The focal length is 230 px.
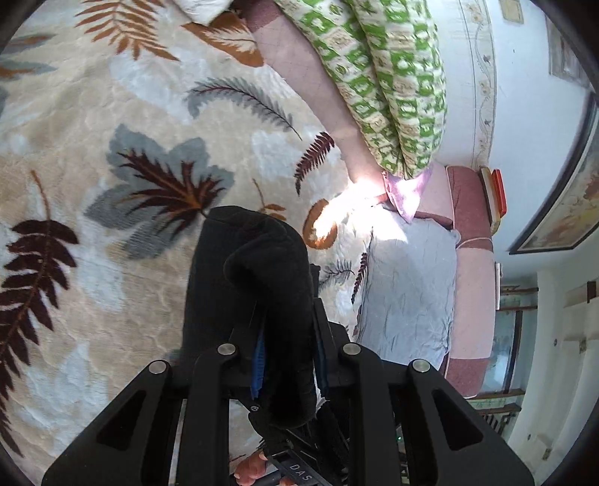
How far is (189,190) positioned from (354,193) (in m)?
0.55

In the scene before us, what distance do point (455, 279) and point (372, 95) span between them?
2.296 ft

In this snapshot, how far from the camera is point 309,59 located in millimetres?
322

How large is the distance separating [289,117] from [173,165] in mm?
271

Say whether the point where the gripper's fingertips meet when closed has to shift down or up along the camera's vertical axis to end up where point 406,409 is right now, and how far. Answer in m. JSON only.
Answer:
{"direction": "down", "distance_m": 0.020}

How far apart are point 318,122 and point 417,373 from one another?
0.50m

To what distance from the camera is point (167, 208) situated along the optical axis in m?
0.19

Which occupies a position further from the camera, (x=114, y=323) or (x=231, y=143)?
(x=231, y=143)

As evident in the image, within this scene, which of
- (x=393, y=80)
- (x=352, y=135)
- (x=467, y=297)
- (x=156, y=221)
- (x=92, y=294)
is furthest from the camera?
(x=467, y=297)

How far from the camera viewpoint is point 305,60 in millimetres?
324

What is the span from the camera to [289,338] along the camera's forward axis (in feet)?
0.33

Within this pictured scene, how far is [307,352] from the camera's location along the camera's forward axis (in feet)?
0.33

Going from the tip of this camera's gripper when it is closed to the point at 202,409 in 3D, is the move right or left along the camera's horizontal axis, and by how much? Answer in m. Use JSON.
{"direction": "left", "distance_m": 0.024}

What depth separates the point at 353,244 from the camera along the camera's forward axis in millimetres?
628

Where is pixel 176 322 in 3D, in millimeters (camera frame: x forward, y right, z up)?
(194, -106, -74)

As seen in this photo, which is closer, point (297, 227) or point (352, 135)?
point (297, 227)

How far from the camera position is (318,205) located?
457 millimetres

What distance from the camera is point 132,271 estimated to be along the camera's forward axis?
0.526 ft

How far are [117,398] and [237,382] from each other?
0.04 meters

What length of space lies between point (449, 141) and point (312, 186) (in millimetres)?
759

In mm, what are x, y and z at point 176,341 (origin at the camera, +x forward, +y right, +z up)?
(191, -108, -93)

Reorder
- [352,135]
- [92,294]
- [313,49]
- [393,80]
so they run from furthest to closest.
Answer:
[352,135], [313,49], [393,80], [92,294]

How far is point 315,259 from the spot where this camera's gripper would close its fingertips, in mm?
316

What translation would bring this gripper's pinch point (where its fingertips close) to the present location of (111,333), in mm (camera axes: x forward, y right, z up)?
(6, -143, -37)

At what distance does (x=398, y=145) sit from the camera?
1.452 ft

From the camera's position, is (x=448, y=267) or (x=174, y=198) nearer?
(x=174, y=198)

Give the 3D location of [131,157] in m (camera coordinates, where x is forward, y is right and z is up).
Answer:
(0.158, -0.137, 0.077)
